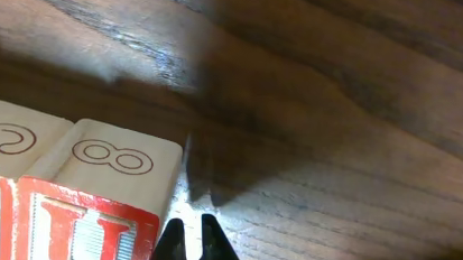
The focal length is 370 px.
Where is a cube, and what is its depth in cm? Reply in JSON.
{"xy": [96, 187], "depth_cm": 7.5}
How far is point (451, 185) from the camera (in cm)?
9.1
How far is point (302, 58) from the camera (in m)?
0.085
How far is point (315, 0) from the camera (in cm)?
8.0
